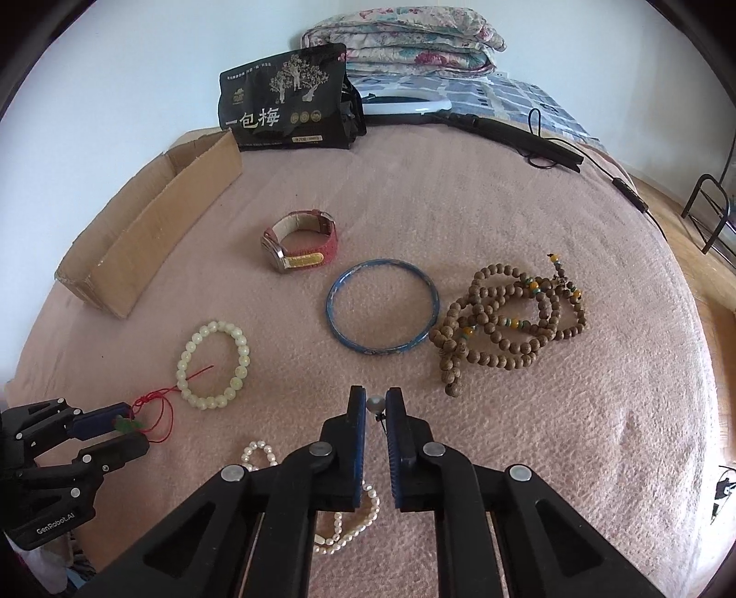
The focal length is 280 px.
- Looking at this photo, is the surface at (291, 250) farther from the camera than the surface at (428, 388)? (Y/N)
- Y
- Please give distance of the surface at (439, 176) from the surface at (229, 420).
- 286 millimetres
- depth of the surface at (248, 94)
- 296 millimetres
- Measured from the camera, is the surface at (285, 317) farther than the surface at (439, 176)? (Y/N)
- N
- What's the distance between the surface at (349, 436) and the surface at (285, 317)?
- 112 millimetres
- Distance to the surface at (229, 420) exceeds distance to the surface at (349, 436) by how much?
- 58 millimetres
